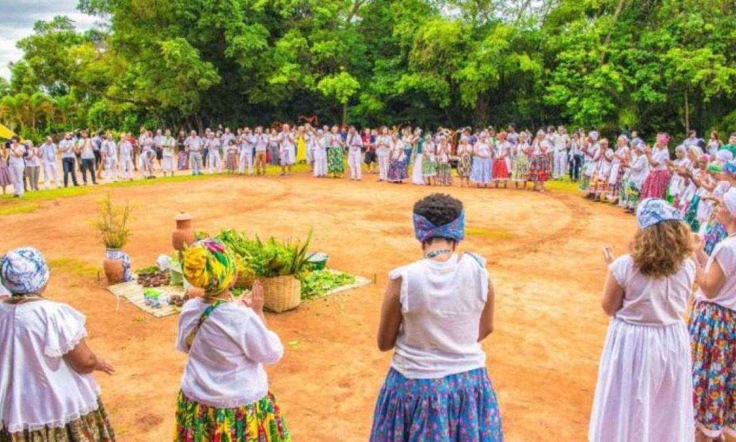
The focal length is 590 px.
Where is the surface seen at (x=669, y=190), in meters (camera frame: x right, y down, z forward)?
(6.11, -0.62, 11.98)

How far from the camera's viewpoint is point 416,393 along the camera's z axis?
8.82ft

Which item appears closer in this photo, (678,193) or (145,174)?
(678,193)

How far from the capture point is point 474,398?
2.72 meters

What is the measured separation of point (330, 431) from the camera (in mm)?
4477

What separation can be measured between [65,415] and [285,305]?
4.06 meters

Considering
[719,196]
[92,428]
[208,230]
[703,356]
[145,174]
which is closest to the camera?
[92,428]

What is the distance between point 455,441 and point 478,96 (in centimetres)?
2528

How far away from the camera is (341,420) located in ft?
15.3

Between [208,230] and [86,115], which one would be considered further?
[86,115]

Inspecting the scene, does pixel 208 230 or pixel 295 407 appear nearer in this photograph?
pixel 295 407

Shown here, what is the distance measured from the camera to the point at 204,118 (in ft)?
100

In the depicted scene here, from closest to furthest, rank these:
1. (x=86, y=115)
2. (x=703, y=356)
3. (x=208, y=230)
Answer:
(x=703, y=356), (x=208, y=230), (x=86, y=115)

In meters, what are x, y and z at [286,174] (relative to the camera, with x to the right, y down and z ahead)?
(-3.05, -1.75, 22.00)

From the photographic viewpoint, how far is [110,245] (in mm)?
8273

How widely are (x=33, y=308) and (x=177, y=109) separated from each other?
29619mm

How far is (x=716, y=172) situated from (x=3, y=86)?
4533 centimetres

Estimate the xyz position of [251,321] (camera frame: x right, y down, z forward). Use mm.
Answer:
(-571, 490, 2887)

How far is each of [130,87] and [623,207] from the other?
24.9m

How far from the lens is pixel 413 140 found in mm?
20250

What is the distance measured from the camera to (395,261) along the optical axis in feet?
30.6

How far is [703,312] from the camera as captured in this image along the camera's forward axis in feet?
13.1

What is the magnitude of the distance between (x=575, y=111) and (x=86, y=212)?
1835 cm
